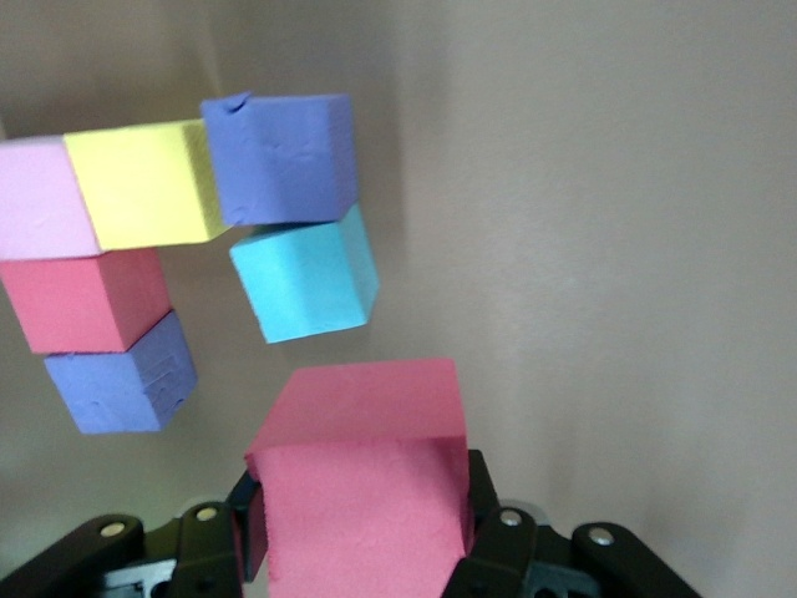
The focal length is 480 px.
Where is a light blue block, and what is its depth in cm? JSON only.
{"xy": [308, 277], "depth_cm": 25.8}
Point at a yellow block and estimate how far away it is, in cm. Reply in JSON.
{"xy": [145, 177], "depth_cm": 24.4}
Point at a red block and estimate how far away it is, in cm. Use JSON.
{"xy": [87, 304], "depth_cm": 27.7}
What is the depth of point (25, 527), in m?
0.45
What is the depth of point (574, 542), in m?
0.11
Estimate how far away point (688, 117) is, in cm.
26.1
